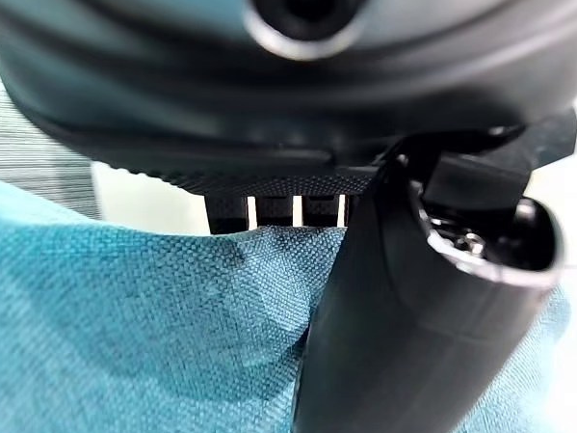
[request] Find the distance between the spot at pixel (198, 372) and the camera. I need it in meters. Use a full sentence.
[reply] Measured from the camera, the spot at pixel (198, 372) is 0.090 meters away.
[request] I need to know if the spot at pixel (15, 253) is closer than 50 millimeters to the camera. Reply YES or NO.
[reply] NO
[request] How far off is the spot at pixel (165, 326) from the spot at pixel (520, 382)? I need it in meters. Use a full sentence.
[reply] The actual distance between the spot at pixel (520, 382) and the spot at pixel (165, 326) is close to 0.138 meters.
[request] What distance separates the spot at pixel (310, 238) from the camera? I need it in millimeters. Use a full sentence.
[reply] The camera sees the spot at pixel (310, 238) at a depth of 101 millimeters.
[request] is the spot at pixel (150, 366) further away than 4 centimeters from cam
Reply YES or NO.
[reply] YES
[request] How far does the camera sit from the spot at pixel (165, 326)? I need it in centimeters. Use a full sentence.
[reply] The z-distance from the camera to the spot at pixel (165, 326) is 9.3 centimeters.
